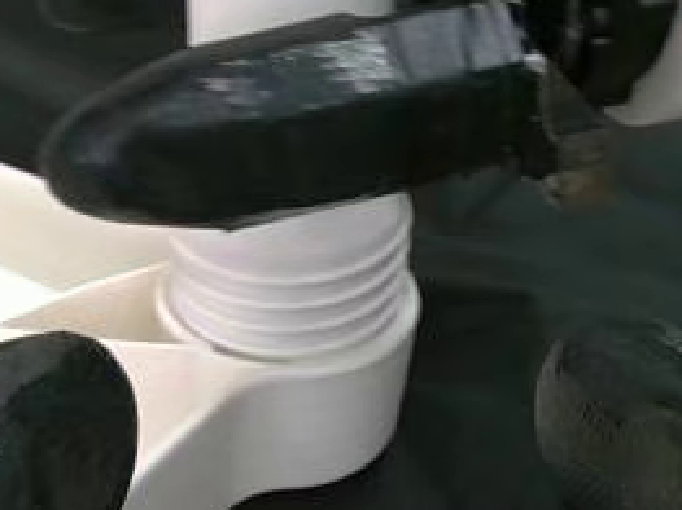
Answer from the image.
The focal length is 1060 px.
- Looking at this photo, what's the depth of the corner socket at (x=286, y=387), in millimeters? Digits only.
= 232
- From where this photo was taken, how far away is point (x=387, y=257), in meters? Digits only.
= 0.229
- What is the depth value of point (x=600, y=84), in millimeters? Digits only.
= 189
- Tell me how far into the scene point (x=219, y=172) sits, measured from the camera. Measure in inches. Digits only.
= 5.8
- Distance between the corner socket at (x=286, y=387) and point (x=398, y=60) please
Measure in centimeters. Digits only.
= 9.7
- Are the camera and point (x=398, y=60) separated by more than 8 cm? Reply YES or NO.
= YES
